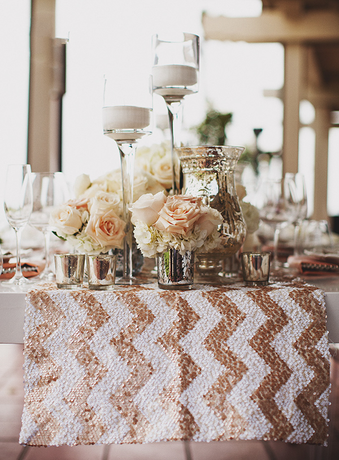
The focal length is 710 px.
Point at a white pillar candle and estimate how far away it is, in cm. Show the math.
Location: (125, 117)
Edge pixels: (102, 117), (150, 117)
Apparent size = 150 − 102 = 48 px
Physical size ≈ 7.8 cm
Distance from the camera = focal length × physical size / apparent size = 710 × 7.8 / 48 = 115.4 cm
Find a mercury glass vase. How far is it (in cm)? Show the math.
Location: (217, 196)
Edge pixels: (207, 145), (222, 280)
Apparent size = √((222 − 207)² + (280 − 145)²) = 136 px
Physical size ≈ 23.1 cm
Distance from the camera = focal length × physical size / apparent size = 710 × 23.1 / 136 = 120.6 cm
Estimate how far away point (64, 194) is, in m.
1.299
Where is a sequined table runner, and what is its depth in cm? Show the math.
Location: (175, 365)
Edge pixels: (24, 369), (327, 360)
Apparent size = √((327 − 24)² + (369 − 360)²) = 303 px
Physical size ≈ 44.7 cm
Distance from the camera = focal length × physical size / apparent size = 710 × 44.7 / 303 = 104.7 cm
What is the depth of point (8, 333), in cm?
108.5
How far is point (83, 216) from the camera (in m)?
1.195
